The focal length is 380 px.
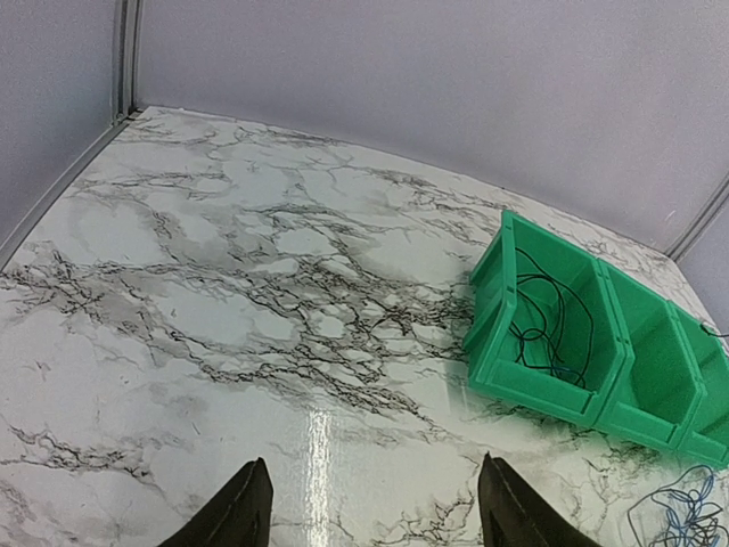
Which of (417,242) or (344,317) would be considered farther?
(417,242)

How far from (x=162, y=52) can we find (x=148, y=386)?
0.487m

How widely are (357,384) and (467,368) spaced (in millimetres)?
100

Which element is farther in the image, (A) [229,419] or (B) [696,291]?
(B) [696,291]

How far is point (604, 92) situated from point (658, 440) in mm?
527

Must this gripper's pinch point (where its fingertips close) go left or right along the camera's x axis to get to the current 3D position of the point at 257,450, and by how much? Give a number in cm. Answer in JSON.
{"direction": "left", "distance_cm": 7.1}

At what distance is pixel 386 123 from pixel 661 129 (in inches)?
20.46

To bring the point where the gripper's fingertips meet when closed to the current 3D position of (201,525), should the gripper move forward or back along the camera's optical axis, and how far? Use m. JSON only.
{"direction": "back", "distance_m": 0.033}

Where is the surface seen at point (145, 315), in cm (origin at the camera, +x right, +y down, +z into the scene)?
(-16.7, 2.5, 24.9)

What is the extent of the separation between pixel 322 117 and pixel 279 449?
0.473m

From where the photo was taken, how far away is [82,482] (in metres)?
0.157

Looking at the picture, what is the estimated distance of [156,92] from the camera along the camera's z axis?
480 millimetres

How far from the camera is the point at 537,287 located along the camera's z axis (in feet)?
1.301

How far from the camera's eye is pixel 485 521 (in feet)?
0.276

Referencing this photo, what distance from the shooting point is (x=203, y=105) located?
505 mm

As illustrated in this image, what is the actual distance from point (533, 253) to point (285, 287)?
248 mm

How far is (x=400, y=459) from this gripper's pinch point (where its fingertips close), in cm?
16.0

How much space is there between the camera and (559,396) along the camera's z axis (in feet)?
0.874

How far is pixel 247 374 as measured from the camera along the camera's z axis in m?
0.247

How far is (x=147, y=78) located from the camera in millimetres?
461

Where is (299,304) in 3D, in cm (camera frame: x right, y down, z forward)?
(-5.8, 1.9, 30.4)

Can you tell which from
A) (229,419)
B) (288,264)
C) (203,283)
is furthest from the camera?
(288,264)

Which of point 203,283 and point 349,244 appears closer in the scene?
point 203,283

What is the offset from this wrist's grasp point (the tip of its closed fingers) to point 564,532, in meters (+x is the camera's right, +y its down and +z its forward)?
(0.035, -0.006, -0.038)

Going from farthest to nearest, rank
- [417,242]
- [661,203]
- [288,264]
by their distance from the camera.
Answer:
[661,203], [417,242], [288,264]

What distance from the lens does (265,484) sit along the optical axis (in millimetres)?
91

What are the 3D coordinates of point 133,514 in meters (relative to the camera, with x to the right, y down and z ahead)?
(-0.132, 0.130, 0.159)
